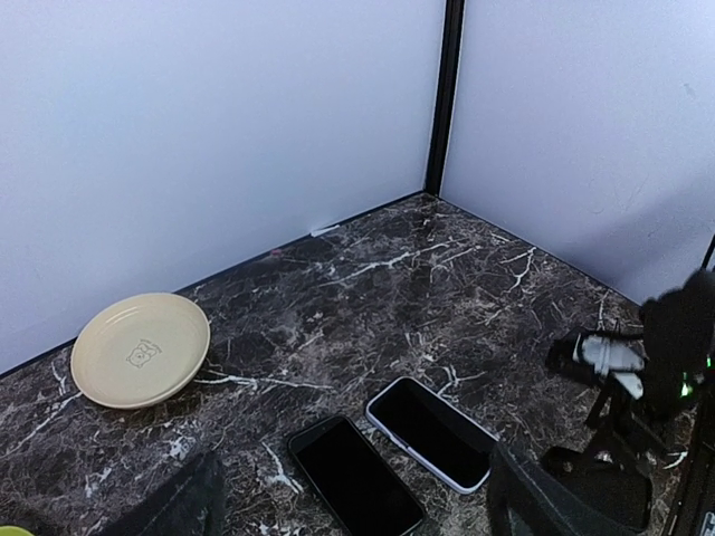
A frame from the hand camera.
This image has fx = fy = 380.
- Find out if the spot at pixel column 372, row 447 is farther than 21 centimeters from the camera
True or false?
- True
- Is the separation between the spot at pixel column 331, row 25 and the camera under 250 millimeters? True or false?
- False
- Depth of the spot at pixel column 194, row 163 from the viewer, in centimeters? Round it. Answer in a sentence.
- The spot at pixel column 194, row 163 sits 52 centimeters from the camera.
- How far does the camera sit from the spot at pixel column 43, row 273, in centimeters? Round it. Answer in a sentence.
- The spot at pixel column 43, row 273 sits 41 centimeters from the camera.
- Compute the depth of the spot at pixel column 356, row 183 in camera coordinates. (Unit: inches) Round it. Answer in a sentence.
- The spot at pixel column 356, row 183 is at a depth of 30 inches.
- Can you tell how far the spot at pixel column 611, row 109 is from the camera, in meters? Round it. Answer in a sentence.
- The camera is separated from the spot at pixel column 611, row 109 by 0.54 meters.
